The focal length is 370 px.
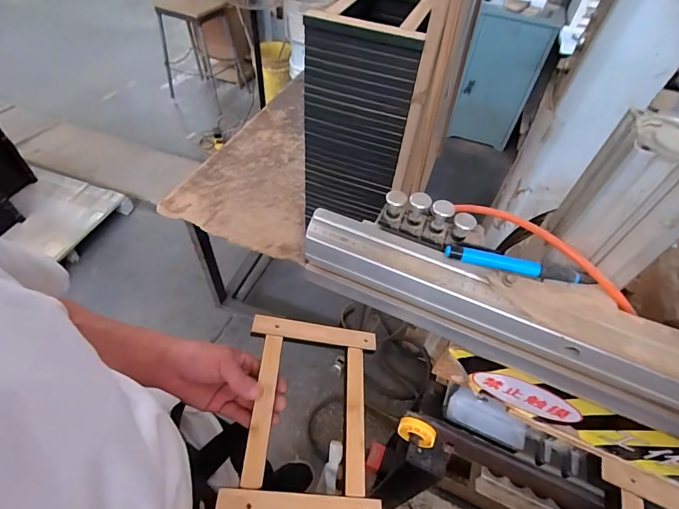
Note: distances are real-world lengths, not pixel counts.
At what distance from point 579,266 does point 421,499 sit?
0.75 meters

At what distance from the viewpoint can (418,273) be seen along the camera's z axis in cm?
32.5

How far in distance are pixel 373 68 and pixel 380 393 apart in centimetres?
131.0

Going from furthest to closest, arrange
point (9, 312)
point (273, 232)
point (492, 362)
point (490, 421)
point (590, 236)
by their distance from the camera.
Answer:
point (273, 232)
point (490, 421)
point (492, 362)
point (590, 236)
point (9, 312)

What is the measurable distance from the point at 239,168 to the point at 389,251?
113.1cm

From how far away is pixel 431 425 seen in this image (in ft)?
1.57

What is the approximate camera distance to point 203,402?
456mm

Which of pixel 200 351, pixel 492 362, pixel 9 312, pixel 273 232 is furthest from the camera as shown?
pixel 273 232

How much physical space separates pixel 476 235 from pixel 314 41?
1.421 feet

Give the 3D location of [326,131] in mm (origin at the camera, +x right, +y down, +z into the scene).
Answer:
(-25, -232, 696)

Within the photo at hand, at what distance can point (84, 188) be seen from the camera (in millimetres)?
2306

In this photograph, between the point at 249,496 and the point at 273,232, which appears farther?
the point at 273,232

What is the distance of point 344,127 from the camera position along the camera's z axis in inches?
26.59

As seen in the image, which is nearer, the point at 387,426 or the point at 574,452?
the point at 574,452

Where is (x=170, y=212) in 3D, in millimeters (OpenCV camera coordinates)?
(-540, -136, 1179)

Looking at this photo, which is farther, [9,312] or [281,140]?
[281,140]

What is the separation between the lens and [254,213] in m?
1.20

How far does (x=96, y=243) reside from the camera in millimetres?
2350

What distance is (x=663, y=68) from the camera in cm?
60.1

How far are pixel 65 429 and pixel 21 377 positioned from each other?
39 millimetres

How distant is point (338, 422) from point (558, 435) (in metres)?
1.20

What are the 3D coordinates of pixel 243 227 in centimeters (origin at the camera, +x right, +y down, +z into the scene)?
(-29.5, -8.3, 113.7)

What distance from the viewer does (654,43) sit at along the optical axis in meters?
0.58
